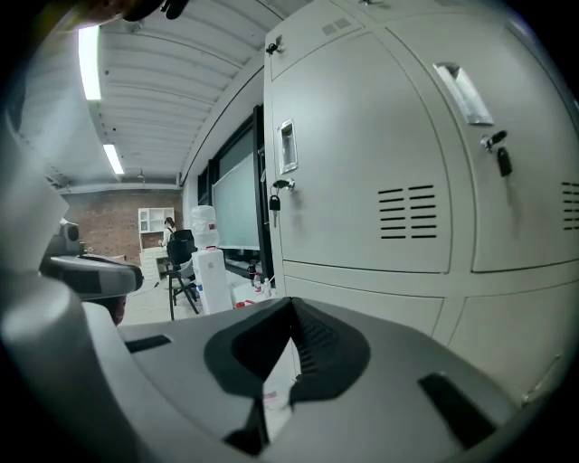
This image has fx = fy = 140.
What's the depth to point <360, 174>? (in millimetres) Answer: about 159 millimetres
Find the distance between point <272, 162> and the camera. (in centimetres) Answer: about 26.2 centimetres
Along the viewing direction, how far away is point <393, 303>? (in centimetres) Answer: about 14.3 centimetres
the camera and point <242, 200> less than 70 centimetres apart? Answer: no
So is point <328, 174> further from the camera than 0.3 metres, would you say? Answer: no
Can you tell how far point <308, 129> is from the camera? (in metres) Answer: about 0.200 metres
